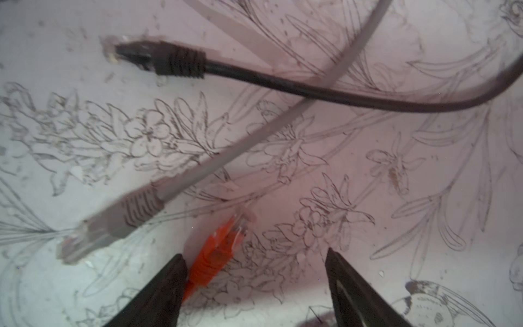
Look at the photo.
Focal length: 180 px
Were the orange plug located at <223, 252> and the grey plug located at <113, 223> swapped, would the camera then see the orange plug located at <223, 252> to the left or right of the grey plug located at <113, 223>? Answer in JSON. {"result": "left"}
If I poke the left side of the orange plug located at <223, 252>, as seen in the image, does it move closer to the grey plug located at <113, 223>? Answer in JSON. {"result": "no"}
